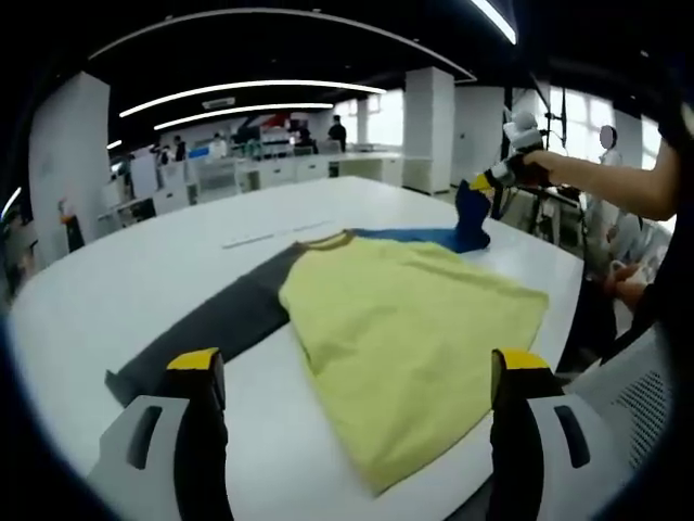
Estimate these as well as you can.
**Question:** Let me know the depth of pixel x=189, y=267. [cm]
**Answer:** Approximately 39.2 cm.

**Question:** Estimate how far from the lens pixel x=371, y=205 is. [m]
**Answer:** Looks like 0.727 m.

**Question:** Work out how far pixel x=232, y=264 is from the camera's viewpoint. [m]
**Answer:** Its depth is about 0.405 m.

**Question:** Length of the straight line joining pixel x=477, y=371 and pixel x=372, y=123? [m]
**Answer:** About 6.087 m.

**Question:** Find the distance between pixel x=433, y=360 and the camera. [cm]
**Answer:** Roughly 21.7 cm from the viewpoint.

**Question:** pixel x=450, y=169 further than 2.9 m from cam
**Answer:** yes

